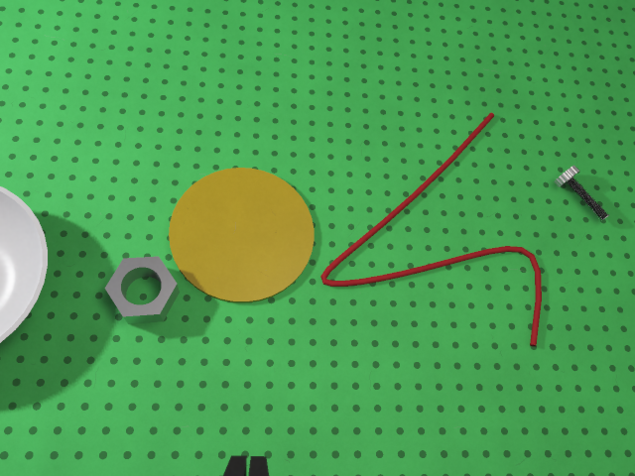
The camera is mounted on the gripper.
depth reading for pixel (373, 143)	469mm
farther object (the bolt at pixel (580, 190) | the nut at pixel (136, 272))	The bolt
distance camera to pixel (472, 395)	408mm
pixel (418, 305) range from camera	426mm
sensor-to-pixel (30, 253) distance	390mm
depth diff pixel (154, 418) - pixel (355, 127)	-95mm
